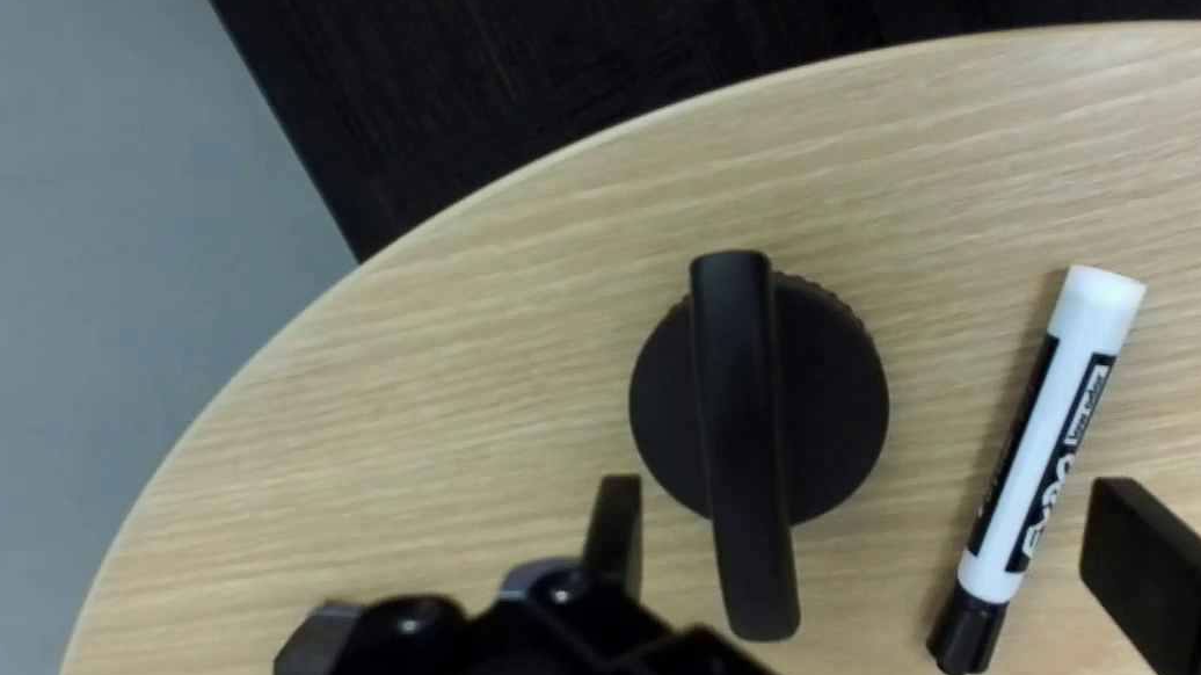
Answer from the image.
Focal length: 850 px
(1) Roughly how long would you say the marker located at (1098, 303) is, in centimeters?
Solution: Roughly 11.8 cm at its longest.
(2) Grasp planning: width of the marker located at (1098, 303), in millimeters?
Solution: Close to 17 mm.
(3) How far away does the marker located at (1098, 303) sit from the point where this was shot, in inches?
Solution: I'd estimate 8.1 in.
